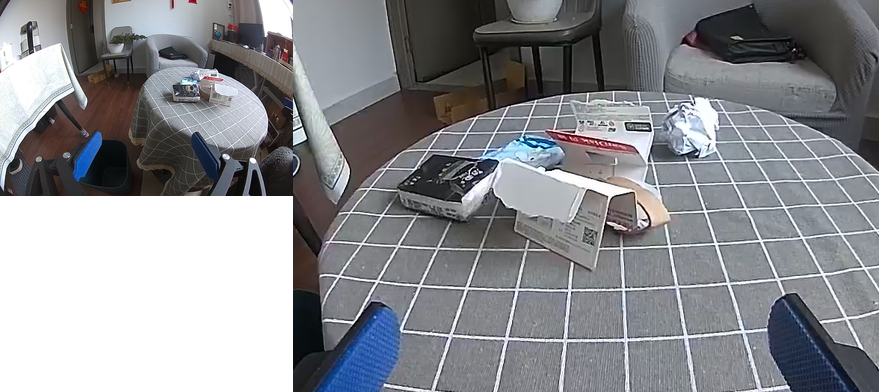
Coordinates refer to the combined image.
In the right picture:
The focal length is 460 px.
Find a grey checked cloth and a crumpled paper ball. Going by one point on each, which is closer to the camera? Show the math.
Grey checked cloth: at (658, 323), depth ≈ 24.0 cm
Crumpled paper ball: at (690, 128), depth ≈ 39.7 cm
Depths: 24.0 < 39.7
Closer: grey checked cloth
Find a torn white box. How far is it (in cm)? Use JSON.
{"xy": [564, 214], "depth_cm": 25.5}
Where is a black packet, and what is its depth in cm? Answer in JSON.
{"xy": [447, 185], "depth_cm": 34.1}
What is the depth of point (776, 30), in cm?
139.6
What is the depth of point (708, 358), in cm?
21.4
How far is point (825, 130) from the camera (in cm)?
112.5
